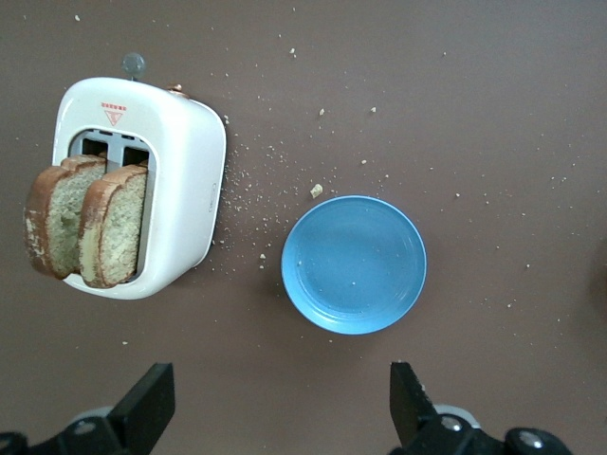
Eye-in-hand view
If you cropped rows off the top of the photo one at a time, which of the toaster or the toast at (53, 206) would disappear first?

the toaster

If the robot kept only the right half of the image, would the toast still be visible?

no

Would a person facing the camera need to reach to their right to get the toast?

yes

